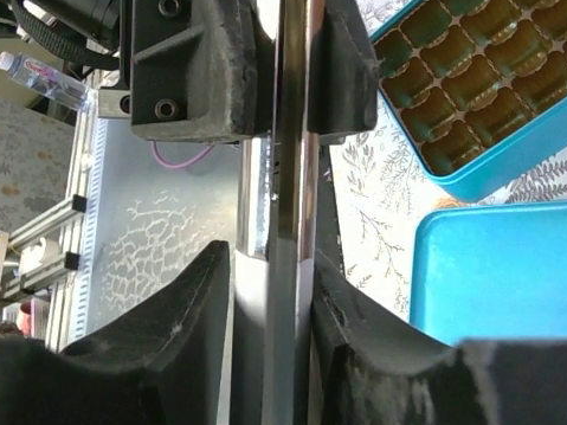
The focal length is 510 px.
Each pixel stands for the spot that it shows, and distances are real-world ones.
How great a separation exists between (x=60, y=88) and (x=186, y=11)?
0.938m

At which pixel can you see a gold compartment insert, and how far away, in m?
[516,18], 0.422 m

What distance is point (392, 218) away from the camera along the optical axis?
1.615ft

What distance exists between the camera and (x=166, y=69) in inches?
5.68

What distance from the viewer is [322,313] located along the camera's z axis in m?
0.096

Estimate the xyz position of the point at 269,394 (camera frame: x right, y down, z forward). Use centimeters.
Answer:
(-0.3, 3.7, 10.7)

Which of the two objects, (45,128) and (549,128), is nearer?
(549,128)

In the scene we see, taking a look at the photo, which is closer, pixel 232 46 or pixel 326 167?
pixel 232 46

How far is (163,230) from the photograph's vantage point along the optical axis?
2.354 ft

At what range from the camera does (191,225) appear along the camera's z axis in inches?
26.83

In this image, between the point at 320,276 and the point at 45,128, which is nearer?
the point at 320,276

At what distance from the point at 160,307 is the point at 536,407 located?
7.2 cm

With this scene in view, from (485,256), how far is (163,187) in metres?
0.476

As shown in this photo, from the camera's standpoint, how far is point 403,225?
0.483m

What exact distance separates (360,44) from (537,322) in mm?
353

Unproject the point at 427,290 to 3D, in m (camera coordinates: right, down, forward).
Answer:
(0.123, 0.067, 0.447)

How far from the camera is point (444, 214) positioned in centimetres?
45.5

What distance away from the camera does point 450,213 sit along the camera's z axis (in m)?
0.452
